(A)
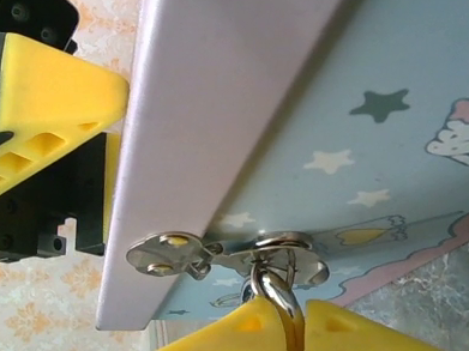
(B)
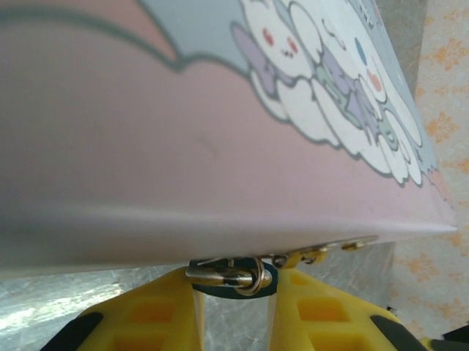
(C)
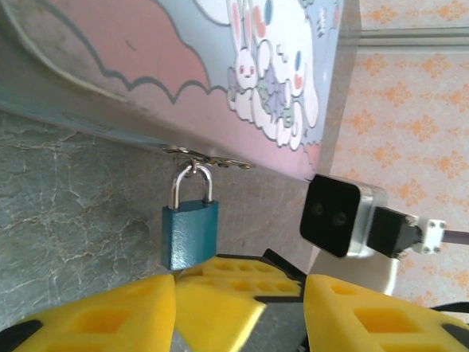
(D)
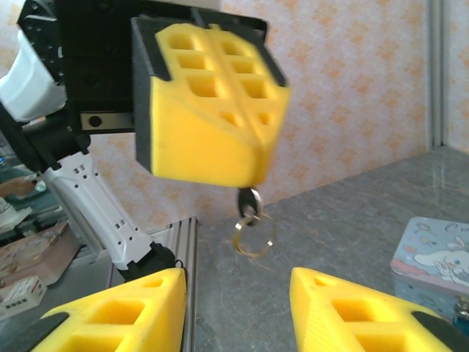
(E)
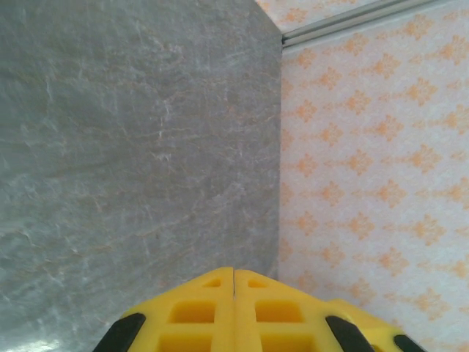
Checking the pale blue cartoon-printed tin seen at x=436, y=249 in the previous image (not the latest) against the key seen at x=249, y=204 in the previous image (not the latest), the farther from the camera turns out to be the pale blue cartoon-printed tin.
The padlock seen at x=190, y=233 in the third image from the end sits 128 millimeters from the camera.
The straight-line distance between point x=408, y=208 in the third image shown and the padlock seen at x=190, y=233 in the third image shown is 643 millimeters.
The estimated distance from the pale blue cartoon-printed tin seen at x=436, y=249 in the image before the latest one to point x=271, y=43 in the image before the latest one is 539 millimeters.
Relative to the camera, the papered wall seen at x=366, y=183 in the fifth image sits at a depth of 638 millimeters.
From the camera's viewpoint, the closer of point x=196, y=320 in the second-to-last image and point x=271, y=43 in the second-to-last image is point x=196, y=320 in the second-to-last image.
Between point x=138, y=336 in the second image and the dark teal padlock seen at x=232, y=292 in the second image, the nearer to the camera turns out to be point x=138, y=336 in the second image.
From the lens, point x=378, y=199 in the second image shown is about 82 millimeters away.
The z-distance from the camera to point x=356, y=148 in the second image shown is 83 millimeters.
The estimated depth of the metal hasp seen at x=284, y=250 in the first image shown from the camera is 100 millimeters.
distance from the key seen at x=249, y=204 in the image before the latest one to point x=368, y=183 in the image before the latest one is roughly 705 millimeters
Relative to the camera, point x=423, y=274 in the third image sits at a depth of 611 millimeters.
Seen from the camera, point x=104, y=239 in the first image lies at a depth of 232 millimeters.
